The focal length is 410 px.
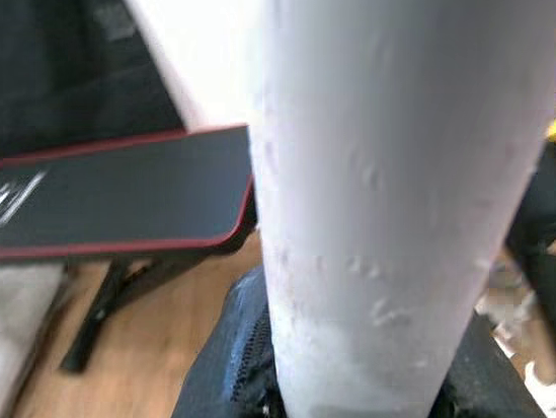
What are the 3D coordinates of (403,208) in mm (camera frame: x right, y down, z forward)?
(15, 0, 48)

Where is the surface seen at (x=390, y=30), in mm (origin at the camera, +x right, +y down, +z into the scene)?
(11, -18, 41)

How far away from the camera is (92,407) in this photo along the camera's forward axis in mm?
956

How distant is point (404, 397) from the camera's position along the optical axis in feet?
0.197

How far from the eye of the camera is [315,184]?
5.0 cm

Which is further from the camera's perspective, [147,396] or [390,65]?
[147,396]

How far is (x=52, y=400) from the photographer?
1.000 meters

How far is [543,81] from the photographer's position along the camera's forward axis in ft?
0.137

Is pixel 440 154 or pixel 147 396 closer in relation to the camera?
pixel 440 154

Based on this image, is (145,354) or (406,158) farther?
(145,354)

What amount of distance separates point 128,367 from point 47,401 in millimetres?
206

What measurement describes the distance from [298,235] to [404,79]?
0.024 metres

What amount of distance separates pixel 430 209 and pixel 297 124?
0.73 inches

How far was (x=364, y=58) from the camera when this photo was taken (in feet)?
0.139

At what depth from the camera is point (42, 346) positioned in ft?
3.592

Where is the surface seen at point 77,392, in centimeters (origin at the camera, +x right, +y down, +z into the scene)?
(-47.0, 42.9, 99.3)

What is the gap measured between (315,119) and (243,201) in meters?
0.541

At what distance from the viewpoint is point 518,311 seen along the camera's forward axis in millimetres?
797

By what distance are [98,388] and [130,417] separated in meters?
0.126

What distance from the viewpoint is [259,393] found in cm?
5.9
